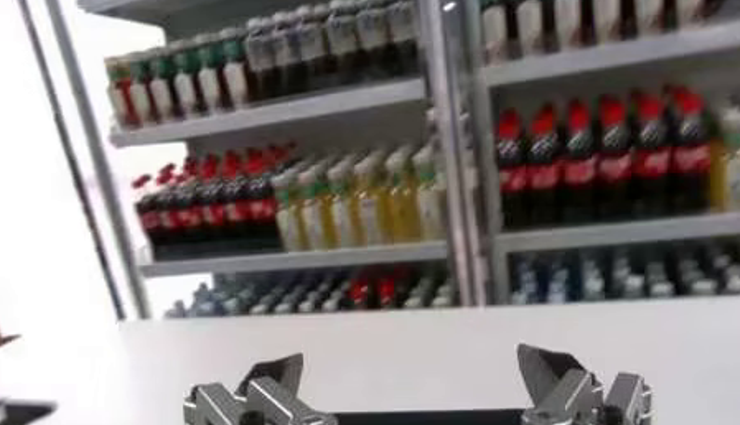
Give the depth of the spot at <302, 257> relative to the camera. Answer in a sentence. The distance from the camera to the spot at <302, 257> is 133.7 cm.
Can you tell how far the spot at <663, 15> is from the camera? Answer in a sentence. Measured from the camera, the spot at <663, 15> is 104.5 cm away.
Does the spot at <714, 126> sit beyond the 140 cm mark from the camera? Nope
